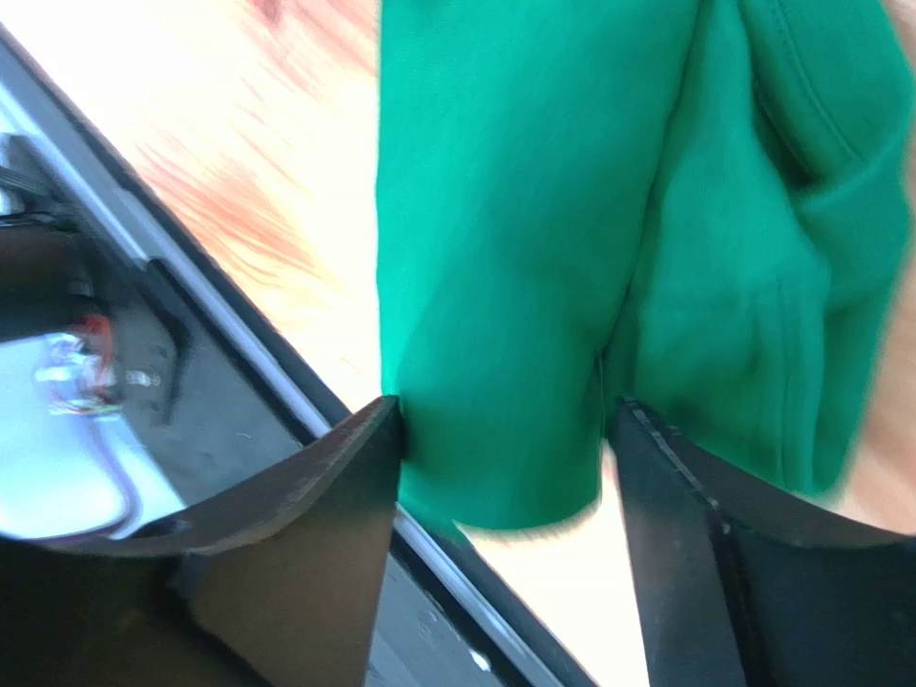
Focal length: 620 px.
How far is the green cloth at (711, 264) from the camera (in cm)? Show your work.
Real size: about 11.2 cm
Endpoints: (378, 264), (900, 264)
Size in pixels = 900 - 378 = 522 px
Distance = focal length * real size / size in pixels = 620 * 11.2 / 522 = 13.3 cm
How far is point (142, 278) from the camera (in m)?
0.32
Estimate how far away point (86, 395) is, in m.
0.37
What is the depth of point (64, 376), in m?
0.38
